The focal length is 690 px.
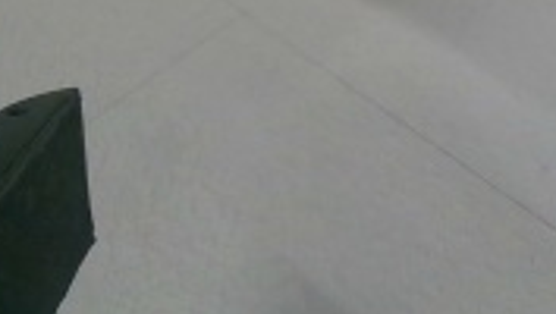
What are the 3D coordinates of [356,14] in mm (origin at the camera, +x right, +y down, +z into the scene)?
(23, -43, 201)

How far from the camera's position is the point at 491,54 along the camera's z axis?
0.20 meters

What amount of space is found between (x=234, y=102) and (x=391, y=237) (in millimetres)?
54

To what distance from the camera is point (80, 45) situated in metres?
0.19

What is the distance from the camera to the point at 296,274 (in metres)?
0.15

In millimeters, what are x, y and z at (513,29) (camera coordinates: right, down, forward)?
(70, -38, 202)

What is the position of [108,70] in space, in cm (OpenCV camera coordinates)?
(-4.6, -2.4, 18.3)

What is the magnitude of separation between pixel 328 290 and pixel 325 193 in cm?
2.5

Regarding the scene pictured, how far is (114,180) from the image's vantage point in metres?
0.16

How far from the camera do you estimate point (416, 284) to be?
0.505ft

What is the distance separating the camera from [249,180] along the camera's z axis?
166mm

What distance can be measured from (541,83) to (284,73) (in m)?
0.07

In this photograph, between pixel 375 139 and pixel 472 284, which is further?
pixel 375 139

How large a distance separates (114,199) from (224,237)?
0.091 feet

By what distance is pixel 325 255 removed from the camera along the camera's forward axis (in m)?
0.16

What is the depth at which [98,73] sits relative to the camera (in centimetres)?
18.3

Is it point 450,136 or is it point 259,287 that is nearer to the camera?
point 259,287

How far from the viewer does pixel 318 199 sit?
0.17m

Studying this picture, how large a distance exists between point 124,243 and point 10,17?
0.269 feet

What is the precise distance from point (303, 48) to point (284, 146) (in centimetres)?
3.5

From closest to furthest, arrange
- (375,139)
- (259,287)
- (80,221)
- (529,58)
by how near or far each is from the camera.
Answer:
(80,221)
(259,287)
(375,139)
(529,58)

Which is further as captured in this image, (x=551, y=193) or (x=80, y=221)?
(x=551, y=193)

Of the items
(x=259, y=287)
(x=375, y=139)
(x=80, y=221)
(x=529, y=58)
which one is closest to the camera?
(x=80, y=221)
